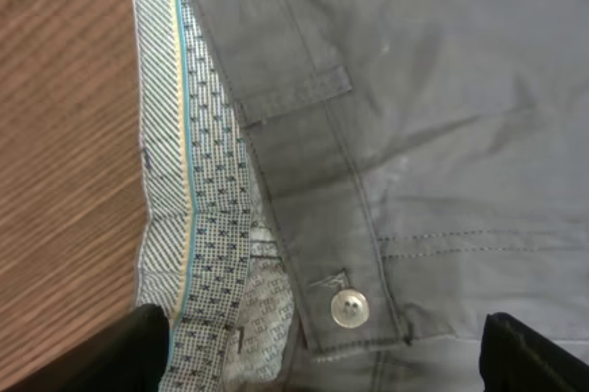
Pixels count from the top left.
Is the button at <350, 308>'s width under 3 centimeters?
Yes.
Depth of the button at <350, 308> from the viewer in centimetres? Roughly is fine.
19 centimeters.
